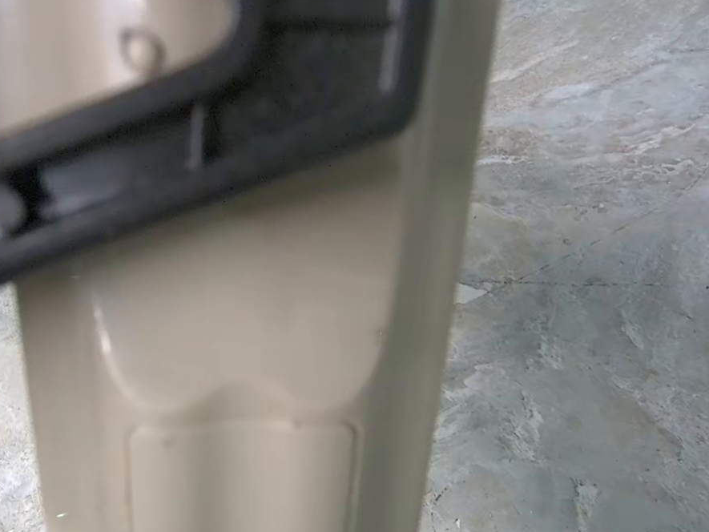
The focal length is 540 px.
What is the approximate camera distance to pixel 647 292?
342 millimetres

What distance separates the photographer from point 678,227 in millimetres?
364

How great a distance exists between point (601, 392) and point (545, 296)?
0.195 ft

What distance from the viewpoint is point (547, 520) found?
10.90 inches

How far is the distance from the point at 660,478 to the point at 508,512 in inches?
2.67

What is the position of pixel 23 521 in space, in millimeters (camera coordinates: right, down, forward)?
(-203, 148, 293)

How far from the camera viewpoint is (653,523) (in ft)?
0.899

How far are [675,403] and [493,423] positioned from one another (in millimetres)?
83

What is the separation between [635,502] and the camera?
10.98 inches

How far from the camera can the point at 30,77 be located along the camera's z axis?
0.043 m

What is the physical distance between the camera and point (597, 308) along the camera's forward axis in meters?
0.339

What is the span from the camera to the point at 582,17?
19.38 inches

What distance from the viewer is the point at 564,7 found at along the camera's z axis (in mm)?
501

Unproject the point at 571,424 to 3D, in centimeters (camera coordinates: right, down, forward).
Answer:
(10.3, 7.5, 30.2)

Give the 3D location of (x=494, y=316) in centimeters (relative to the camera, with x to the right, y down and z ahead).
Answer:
(7.6, 2.8, 34.3)
